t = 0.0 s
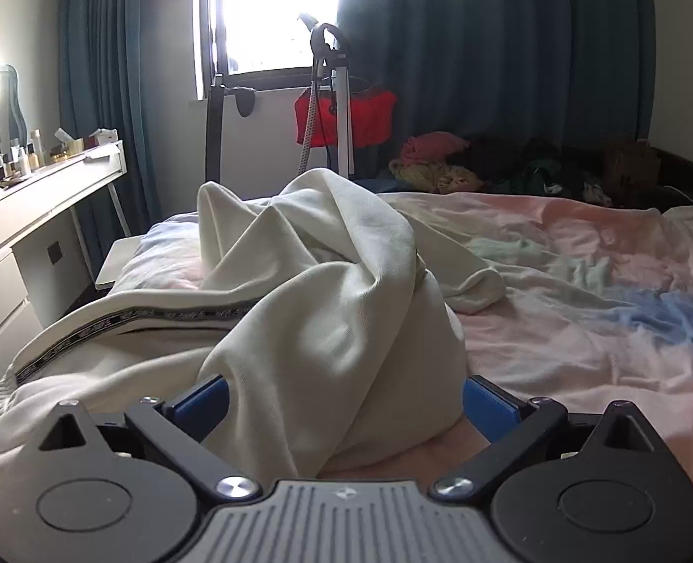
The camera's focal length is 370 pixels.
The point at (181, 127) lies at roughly 1.6 m from the camera.
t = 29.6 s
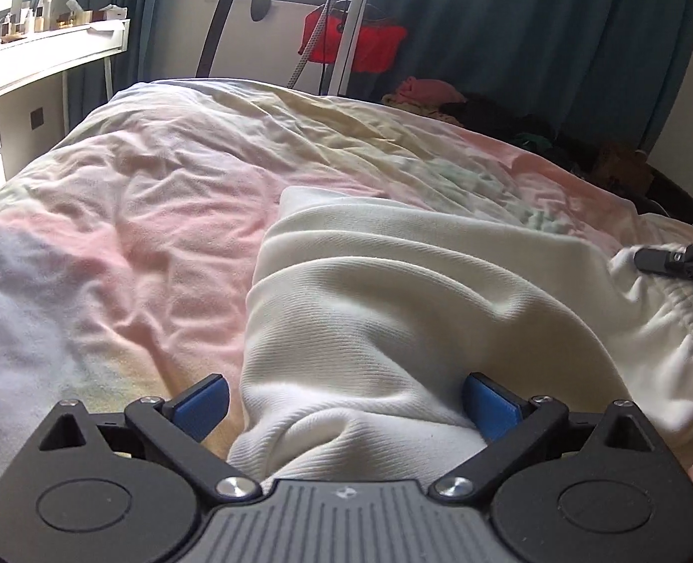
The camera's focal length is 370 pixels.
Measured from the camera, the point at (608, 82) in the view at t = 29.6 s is 1.3 m away.
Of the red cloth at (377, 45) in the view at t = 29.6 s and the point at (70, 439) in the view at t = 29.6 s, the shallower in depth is the point at (70, 439) in the view at t = 29.6 s.
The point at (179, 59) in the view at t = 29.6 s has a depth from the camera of 1.4 m.
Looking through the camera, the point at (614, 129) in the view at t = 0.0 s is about 1.5 m away.
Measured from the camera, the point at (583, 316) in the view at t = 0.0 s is 0.4 m away.
